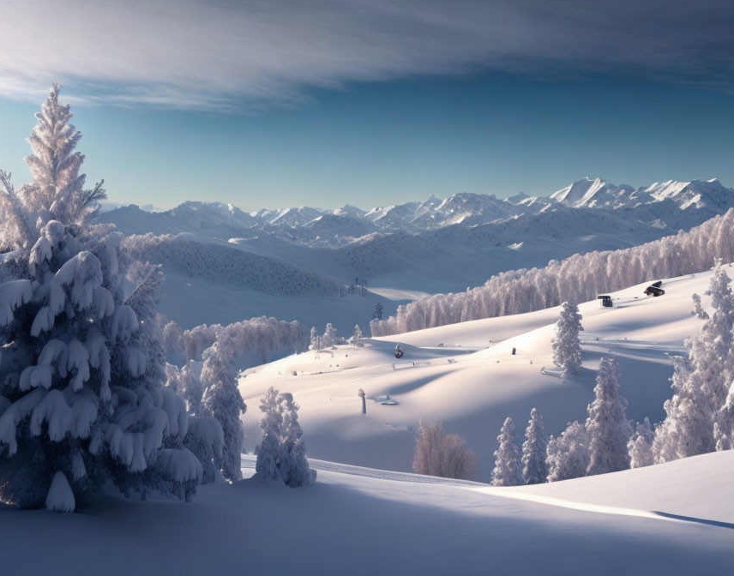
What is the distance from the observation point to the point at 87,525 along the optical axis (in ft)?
27.8

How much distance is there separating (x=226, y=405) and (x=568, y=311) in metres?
42.2

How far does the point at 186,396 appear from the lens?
24.8 m

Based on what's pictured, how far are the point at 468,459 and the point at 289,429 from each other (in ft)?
101

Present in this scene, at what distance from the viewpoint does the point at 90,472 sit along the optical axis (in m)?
9.32

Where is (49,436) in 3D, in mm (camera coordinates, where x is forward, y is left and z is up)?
(8628, 5125, -2403)

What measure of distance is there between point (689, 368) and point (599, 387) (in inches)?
215

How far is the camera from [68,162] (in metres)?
9.92

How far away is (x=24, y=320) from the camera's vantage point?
9.20m

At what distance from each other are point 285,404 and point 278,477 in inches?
75.6

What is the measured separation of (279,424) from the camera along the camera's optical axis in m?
12.9

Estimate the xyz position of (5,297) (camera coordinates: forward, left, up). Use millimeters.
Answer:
(8388, 5667, -144)

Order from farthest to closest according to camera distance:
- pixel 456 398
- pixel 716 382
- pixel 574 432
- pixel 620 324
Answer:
pixel 620 324 → pixel 456 398 → pixel 574 432 → pixel 716 382

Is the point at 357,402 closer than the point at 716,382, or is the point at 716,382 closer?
the point at 716,382

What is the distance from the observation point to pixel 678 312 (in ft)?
252

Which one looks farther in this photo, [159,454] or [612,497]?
[612,497]

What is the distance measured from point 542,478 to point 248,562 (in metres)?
33.4

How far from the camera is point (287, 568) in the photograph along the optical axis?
8292 millimetres

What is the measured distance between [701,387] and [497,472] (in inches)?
568

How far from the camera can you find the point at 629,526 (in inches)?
369

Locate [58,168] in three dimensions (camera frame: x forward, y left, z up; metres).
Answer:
(9.94, 5.72, 2.22)

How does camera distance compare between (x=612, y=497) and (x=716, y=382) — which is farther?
(x=716, y=382)

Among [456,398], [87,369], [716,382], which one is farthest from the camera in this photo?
[456,398]
